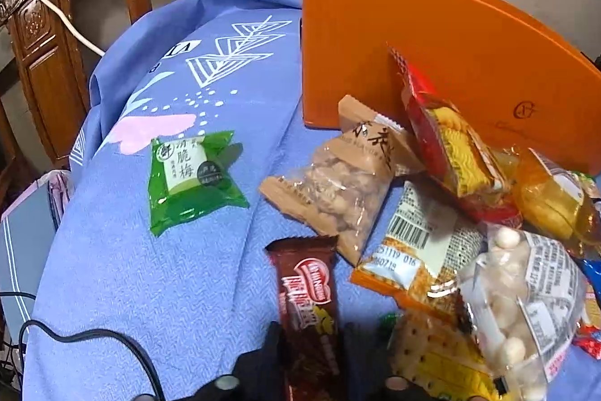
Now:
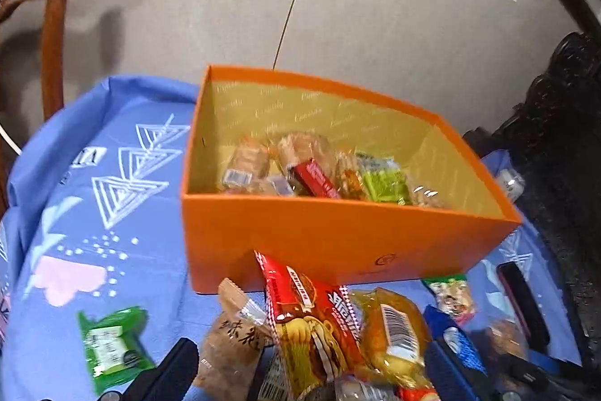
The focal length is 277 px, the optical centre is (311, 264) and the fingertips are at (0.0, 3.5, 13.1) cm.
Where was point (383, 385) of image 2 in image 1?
[547, 236]
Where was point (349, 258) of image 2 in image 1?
[488, 97]
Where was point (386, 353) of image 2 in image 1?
[547, 195]
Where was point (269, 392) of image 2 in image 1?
[400, 230]
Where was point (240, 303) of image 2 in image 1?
[366, 116]
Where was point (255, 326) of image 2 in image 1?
[388, 128]
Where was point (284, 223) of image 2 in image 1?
[420, 29]
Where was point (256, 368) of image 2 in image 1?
[385, 196]
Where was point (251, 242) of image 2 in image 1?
[382, 49]
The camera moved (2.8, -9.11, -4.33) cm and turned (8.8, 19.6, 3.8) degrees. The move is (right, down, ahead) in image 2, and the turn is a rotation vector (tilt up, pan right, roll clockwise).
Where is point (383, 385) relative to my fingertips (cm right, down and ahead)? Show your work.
In image 1: (547, 236)
Lens distortion: too large to triangulate
Estimated depth ≈ 18.2 cm
Right of the camera ≈ 5.2 cm
Down from the camera ≈ 8.7 cm
From the fingertips = (right, down, depth) - fingertips = (5.2, 8.7, 18.2) - (0.0, 3.5, 13.1) = (5.2, 5.2, 5.1) cm
If I closed now, would that point be between the fingertips? no
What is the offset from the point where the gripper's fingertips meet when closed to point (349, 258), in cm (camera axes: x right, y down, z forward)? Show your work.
In image 1: (488, 97)
Lens distortion: too large to triangulate
Estimated depth ≈ 21.9 cm
Right of the camera = (x - centre x) · depth / focal length = (349 - 311) · 21.9 / 277 = 3.0 cm
Down from the camera = (y - centre y) · depth / focal length = (258 - 264) · 21.9 / 277 = -0.5 cm
From the fingertips = (right, down, depth) - fingertips = (3.0, -0.5, 21.9) - (0.0, 3.5, 13.1) = (3.0, -4.0, 8.8) cm
If I closed now, would that point be between the fingertips? no
